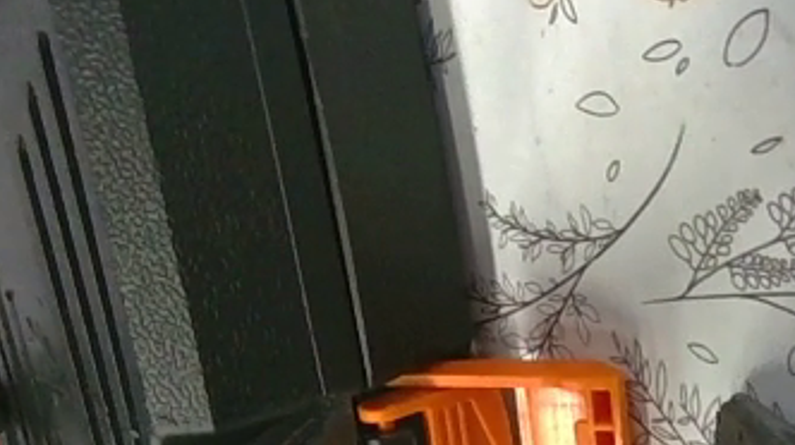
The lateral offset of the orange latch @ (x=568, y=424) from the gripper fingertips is 0.6 centimetres to the right.
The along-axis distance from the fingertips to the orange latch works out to 1.2 centimetres.
